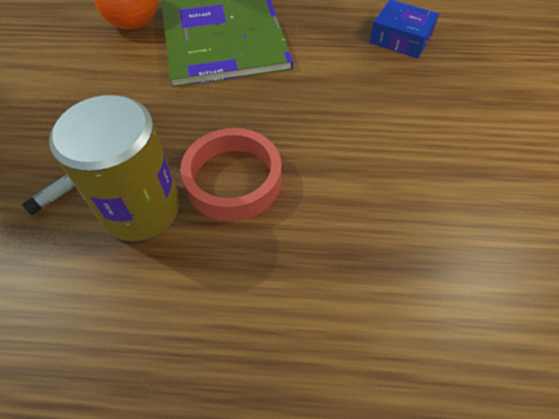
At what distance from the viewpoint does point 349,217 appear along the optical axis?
0.394 meters

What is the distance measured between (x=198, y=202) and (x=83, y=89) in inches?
9.09

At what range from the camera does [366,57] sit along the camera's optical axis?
52.0 centimetres

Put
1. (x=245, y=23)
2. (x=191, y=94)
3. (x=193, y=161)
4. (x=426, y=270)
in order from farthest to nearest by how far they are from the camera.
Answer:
(x=245, y=23) > (x=191, y=94) > (x=193, y=161) > (x=426, y=270)

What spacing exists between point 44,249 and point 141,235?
0.091 meters

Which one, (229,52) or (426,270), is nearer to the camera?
(426,270)

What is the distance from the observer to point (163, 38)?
54.2 centimetres

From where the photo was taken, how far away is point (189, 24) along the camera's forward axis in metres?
0.539

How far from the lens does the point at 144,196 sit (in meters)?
0.335

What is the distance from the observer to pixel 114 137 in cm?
30.2

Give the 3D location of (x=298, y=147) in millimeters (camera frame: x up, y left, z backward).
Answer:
(65, -20, -442)

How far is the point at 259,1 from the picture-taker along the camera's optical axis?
56.6 cm

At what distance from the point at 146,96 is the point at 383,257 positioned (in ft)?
1.048

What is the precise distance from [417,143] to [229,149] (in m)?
0.197

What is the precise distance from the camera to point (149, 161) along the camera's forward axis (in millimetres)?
318

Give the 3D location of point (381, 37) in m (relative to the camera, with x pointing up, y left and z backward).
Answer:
(0.212, -0.125, -0.520)
